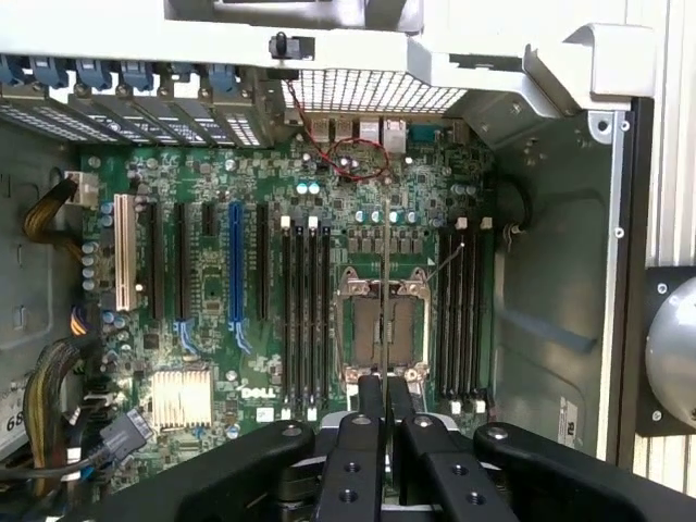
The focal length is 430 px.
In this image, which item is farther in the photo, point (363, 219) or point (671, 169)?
point (671, 169)

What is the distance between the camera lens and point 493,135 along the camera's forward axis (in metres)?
0.28

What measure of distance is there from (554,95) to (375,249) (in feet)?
0.56

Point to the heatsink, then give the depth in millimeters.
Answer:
[182,395], 330 millimeters

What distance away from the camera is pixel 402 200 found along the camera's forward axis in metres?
0.34

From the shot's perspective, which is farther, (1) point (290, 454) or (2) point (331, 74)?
(2) point (331, 74)

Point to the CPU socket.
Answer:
(383, 327)

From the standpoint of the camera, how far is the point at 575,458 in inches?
3.56

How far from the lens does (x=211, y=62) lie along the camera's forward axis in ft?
0.59

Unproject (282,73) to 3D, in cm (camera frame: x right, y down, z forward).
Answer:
(-3.0, -8.9, 19.7)

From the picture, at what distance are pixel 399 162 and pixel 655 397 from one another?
314 millimetres

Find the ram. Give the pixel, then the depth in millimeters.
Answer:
(325, 294), 338 millimeters

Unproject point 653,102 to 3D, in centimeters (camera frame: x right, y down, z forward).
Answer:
(14.3, -7.7, 19.8)

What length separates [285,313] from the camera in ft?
1.11

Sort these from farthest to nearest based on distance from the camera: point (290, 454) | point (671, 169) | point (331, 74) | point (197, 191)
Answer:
point (671, 169)
point (197, 191)
point (331, 74)
point (290, 454)

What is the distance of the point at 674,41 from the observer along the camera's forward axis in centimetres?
36.6

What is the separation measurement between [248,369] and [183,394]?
5.3 cm

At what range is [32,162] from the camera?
0.28m

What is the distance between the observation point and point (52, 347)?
25.5 centimetres

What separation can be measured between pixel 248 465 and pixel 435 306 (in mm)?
282
